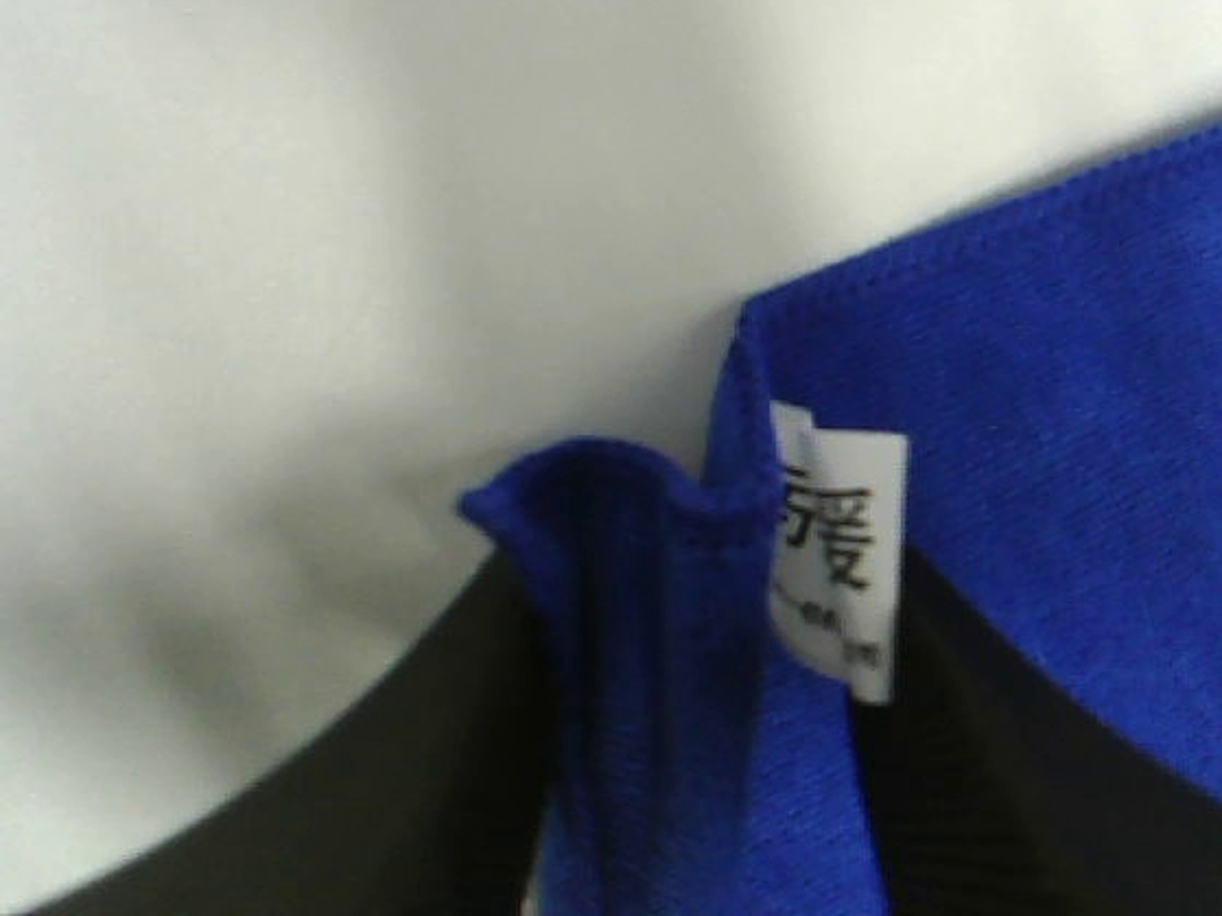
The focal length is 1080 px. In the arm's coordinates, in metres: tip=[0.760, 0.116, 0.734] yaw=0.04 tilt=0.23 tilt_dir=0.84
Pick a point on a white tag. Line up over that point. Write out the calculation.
White tag: pixel (840, 554)
Where the gripper would land: (694, 627)
Error right in the image ≈ 0.011 m
Error up in the image ≈ 0.017 m
Image right, in the arm's axes = (cos(yaw), sin(yaw)) = (cos(0.04), sin(0.04)) = (0.999, 0.040)
Image up, in the arm's axes = (-sin(yaw), cos(yaw)) = (-0.040, 0.999)
Move = error right × image right + error up × image up = 0.011 × (0.999, 0.040) + 0.017 × (-0.040, 0.999) = (0.010, 0.017) m
New position = tip + move = (0.760, 0.116) + (0.010, 0.017) = (0.770, 0.133) m
Length of the move = √(0.010² + 0.017²) = 0.01972 m
Already lined up (within 0.02 m)? 0.01972 < 0.02, so yes
